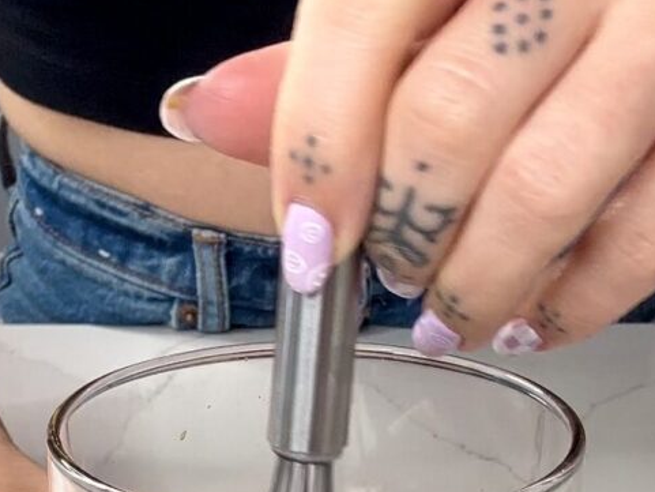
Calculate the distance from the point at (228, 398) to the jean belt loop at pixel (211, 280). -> 34.4 centimeters
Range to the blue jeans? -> 83.3 centimeters
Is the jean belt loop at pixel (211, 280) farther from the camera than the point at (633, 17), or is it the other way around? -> The jean belt loop at pixel (211, 280)
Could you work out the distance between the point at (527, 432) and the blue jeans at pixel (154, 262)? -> 39.9 centimeters
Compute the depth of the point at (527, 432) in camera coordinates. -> 45.3 centimeters
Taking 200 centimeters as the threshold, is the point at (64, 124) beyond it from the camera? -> No
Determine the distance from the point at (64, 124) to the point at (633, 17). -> 48.9 centimeters
